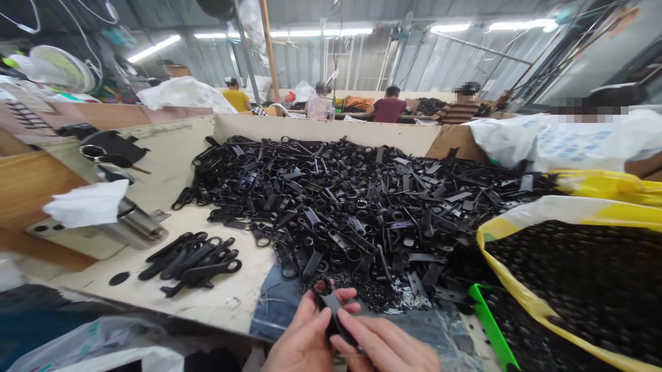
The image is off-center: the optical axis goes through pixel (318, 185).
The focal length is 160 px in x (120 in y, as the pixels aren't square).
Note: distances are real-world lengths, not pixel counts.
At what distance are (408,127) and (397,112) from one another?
1.99 m

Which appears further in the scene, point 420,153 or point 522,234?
point 420,153

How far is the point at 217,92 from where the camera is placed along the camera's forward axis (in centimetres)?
68.3

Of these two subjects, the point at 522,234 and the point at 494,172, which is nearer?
the point at 522,234

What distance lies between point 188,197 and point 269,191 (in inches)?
10.67

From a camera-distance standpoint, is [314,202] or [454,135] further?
[454,135]

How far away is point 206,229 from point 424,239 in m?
0.54

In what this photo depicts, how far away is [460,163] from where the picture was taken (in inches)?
20.53

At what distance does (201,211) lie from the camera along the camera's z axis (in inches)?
19.72

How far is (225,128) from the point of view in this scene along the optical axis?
1.994 feet

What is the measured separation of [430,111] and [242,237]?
10.434ft

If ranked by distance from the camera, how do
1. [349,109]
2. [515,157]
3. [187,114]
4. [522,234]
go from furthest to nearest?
1. [349,109]
2. [187,114]
3. [515,157]
4. [522,234]

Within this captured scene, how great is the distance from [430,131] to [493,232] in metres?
0.39

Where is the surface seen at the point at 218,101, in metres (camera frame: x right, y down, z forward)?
(-0.431, -0.480, 0.703)

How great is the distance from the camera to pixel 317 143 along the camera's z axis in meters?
0.57

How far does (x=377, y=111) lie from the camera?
6.866 ft

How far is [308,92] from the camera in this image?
242.7 cm

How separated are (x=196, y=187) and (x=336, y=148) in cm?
49.6

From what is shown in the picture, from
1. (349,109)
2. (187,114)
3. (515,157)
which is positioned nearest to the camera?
(515,157)

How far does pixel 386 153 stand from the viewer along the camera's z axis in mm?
530

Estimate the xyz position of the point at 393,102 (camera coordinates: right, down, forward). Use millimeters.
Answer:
(903, -1316, 1972)

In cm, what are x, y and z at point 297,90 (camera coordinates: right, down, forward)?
(-33.7, -196.4, 255.1)

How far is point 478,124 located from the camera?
1.584ft
